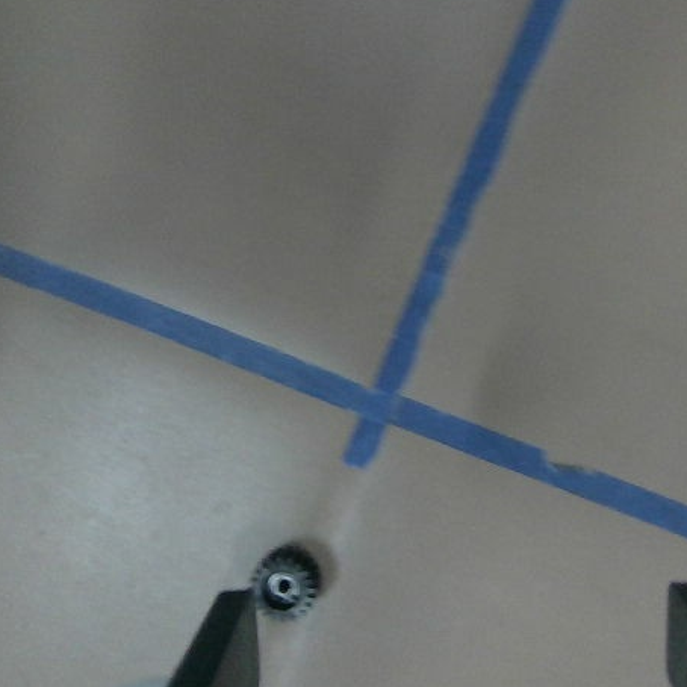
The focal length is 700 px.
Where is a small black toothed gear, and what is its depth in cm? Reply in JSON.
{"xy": [286, 580], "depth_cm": 23.4}
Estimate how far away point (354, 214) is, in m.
0.220
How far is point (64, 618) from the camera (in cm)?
24.3
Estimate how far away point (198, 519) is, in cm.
23.5
